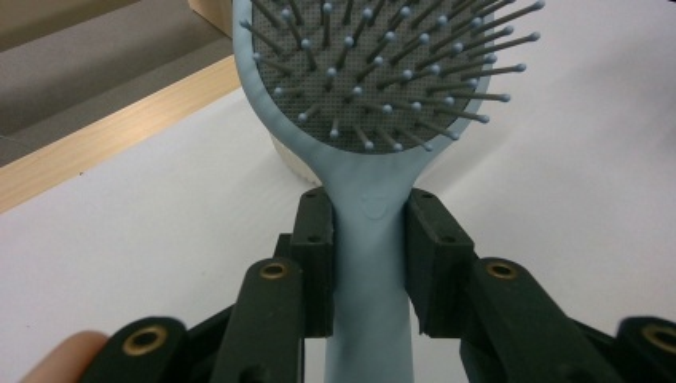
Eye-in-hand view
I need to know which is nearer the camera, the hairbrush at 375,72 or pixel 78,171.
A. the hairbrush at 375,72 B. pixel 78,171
A
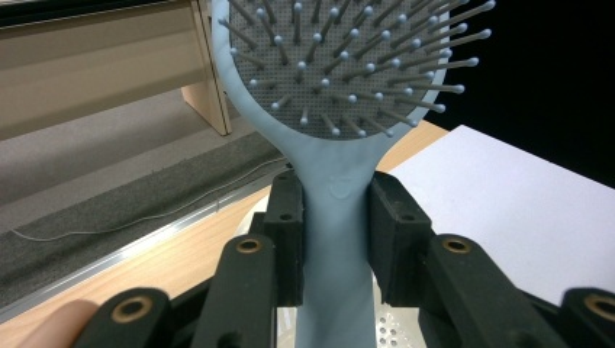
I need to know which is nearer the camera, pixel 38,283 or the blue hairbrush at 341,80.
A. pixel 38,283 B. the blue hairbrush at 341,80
B
